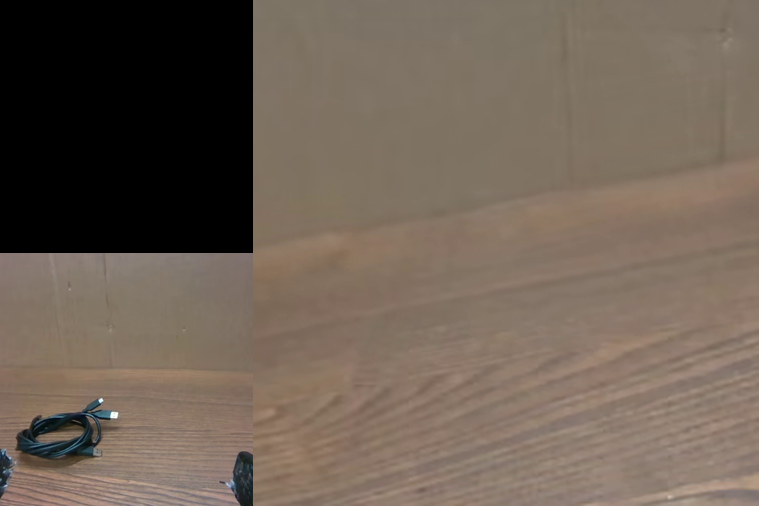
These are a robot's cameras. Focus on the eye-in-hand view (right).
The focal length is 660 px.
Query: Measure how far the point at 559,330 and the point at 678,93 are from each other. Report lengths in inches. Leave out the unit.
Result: 11.4
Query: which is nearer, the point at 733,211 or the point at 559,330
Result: point at 559,330
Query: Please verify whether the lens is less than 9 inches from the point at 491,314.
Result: no
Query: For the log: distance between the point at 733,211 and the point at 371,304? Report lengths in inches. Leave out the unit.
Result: 11.8
